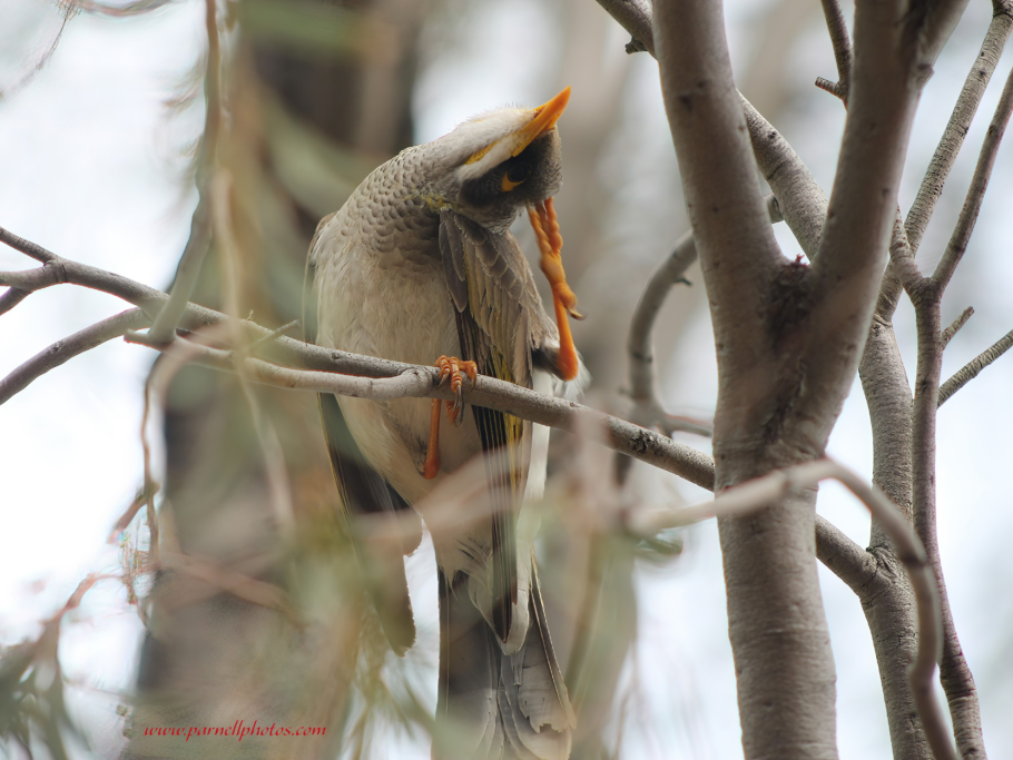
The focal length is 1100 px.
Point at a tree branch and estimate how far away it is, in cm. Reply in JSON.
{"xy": [475, 394], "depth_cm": 34.8}
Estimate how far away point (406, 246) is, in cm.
48.1
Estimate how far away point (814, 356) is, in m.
0.253
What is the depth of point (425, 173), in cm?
48.9
